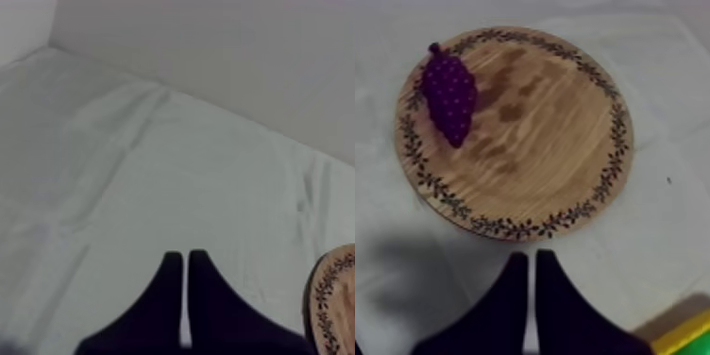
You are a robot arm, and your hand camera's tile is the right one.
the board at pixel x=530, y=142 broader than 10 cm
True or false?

true

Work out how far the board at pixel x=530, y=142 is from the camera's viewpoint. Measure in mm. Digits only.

453

